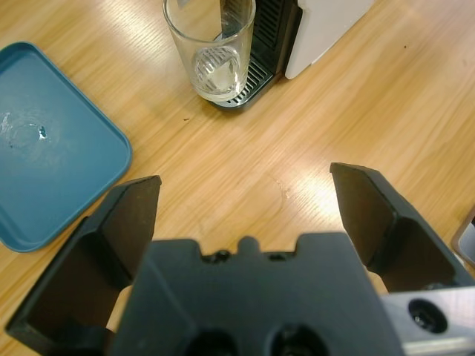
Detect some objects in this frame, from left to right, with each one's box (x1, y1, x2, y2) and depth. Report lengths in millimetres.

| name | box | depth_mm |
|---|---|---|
| blue tray | [0, 42, 131, 252] | 253 |
| clear drinking glass | [163, 0, 255, 102] | 206 |
| black and white coffee machine | [214, 0, 374, 110] | 212 |

